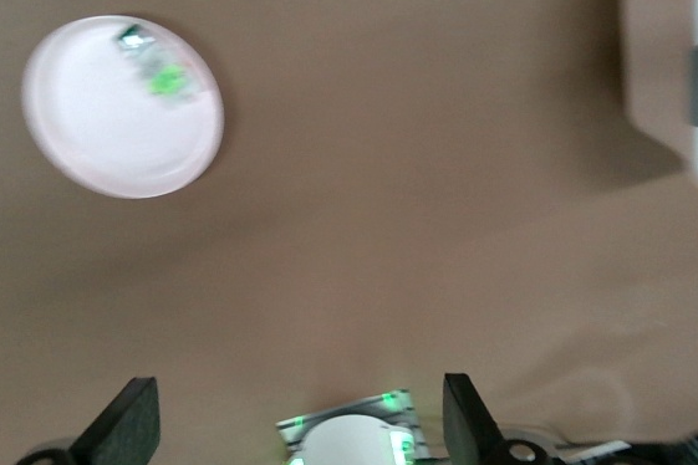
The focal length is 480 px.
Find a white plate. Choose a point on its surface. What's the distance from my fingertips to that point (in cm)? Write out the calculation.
Where the fingertips would meet: at (304, 385), depth ≈ 16.4 cm
White plate: at (127, 142), depth ≈ 50.8 cm
Ahead = object depth − fingertip depth = 50.8 − 16.4 = 34.4 cm
Right of the fingertips ≈ -20.9 cm
Down from the fingertips ≈ -12.7 cm
Total distance = √(ahead² + right² + down²) = √(34.4² + (-20.9)² + (-12.7)²) = 42.2 cm
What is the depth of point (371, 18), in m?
0.477
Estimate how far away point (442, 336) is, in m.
0.648
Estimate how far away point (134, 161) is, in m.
0.516
